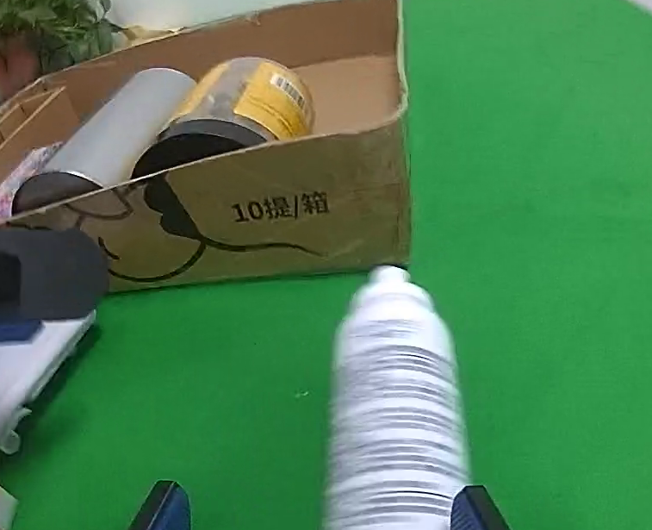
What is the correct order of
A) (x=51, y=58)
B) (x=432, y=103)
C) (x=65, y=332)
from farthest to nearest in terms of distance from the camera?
1. (x=51, y=58)
2. (x=432, y=103)
3. (x=65, y=332)

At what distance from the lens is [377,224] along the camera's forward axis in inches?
9.42

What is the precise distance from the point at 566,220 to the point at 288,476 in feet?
0.638

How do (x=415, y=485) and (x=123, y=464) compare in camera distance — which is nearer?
(x=415, y=485)

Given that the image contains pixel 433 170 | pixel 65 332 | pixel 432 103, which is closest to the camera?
pixel 65 332

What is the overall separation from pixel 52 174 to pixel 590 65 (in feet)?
1.554

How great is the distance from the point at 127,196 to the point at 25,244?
158 millimetres

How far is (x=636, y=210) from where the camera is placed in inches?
10.27

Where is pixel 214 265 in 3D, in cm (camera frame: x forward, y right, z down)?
(26.4, -5.6, -0.1)

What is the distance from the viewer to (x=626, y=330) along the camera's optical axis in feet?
0.653

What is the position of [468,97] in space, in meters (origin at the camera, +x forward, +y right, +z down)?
(0.410, 0.116, -0.140)

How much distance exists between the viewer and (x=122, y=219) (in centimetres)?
24.7

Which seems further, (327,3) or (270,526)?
(327,3)

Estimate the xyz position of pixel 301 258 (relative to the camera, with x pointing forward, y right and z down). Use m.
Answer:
(0.255, -0.012, -0.003)

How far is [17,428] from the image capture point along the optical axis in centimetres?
22.2

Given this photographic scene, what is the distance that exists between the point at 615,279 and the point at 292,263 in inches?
6.19

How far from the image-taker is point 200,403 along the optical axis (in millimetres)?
215

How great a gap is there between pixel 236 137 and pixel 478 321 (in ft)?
0.444

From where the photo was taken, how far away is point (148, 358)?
24.2 centimetres

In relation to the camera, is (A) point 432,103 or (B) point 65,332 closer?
(B) point 65,332

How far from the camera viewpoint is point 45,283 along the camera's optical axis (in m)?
0.090

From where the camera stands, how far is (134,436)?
0.207m

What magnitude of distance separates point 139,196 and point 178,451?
118mm
